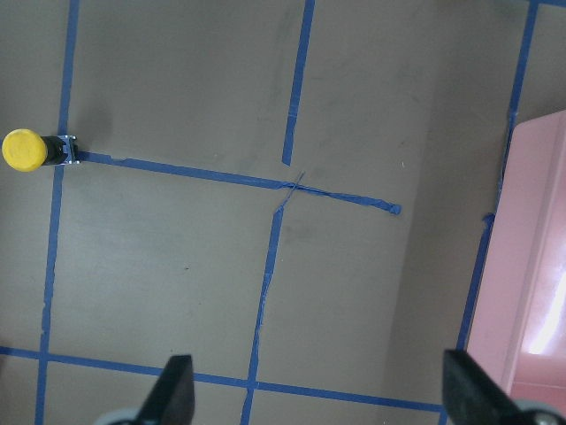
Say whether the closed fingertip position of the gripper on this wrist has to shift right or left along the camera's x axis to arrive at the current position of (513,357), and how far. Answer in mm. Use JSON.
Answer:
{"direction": "right", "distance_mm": 201}

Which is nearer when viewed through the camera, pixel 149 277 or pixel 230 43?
pixel 230 43

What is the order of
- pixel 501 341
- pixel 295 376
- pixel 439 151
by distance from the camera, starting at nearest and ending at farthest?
pixel 501 341
pixel 439 151
pixel 295 376

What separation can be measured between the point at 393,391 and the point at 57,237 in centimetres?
42.5

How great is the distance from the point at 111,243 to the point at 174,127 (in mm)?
146

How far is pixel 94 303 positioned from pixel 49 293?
5.1 centimetres

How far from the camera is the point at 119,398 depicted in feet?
1.577

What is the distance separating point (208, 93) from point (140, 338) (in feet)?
0.941

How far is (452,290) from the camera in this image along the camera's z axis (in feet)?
1.549

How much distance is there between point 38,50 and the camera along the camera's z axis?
0.429 metres

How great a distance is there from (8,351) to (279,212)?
353 millimetres

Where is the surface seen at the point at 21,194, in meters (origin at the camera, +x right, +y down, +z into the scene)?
(-0.287, -0.022, 0.449)

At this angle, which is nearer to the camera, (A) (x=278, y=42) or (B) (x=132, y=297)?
(A) (x=278, y=42)

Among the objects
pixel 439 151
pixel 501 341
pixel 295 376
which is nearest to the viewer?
pixel 501 341

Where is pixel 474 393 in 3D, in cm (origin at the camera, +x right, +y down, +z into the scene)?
(5.6, 5.3, 12.1)

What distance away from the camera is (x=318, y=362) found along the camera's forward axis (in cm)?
48.0

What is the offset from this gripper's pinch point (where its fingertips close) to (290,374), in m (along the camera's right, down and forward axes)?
(-0.005, 0.130, 0.321)

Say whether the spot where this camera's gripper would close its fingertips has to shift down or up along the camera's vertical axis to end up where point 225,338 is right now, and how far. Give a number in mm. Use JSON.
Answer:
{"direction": "down", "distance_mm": 86}

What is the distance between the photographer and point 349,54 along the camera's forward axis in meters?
0.436

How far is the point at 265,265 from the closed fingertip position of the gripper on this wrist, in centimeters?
30.5

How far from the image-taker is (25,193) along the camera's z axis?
449mm

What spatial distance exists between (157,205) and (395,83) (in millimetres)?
290

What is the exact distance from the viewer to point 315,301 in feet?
1.544

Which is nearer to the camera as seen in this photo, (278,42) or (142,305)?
(278,42)

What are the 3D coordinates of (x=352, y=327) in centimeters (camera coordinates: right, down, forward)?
(7.9, 13.1, 47.5)

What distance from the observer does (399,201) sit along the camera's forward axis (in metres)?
0.458

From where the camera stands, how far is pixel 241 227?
458 millimetres
